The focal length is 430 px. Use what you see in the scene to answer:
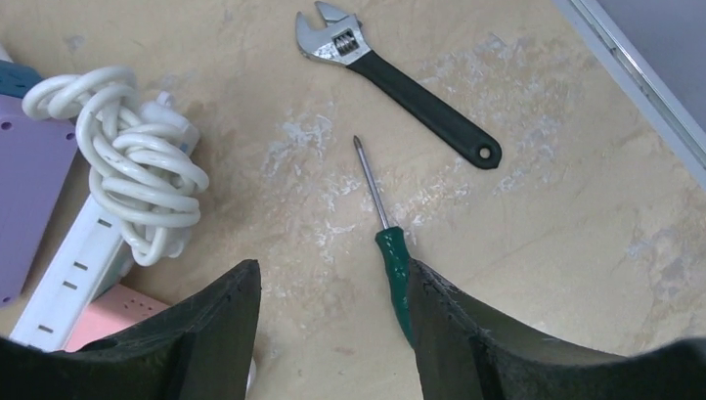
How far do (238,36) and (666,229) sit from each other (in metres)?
0.355

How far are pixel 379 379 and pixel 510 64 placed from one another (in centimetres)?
25.6

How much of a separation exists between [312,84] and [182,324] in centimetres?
27.4

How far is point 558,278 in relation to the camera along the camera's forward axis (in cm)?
30.9

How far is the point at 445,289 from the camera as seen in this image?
0.364ft

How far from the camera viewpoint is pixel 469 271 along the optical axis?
1.024 feet

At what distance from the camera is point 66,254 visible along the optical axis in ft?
0.801

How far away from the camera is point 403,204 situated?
320 millimetres

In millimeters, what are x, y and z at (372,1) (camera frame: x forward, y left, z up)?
(338, -15, 159)

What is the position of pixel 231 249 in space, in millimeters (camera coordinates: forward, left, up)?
(322, 93, -38)

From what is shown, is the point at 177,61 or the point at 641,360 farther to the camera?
the point at 177,61

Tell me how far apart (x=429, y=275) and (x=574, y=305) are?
23.3cm

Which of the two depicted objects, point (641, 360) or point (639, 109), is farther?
point (639, 109)

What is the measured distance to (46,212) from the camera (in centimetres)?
28.8

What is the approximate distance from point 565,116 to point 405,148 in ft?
0.399

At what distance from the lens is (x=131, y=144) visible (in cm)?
21.3

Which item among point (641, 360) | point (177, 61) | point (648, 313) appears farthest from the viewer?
point (177, 61)

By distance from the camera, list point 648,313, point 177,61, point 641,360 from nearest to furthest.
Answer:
point 641,360 < point 648,313 < point 177,61

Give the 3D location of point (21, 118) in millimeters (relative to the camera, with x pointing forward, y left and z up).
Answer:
(245, 199, 49)

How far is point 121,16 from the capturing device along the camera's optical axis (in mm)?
347

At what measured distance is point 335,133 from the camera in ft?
1.076

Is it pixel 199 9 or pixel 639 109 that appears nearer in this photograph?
pixel 639 109

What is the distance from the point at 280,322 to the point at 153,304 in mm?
92
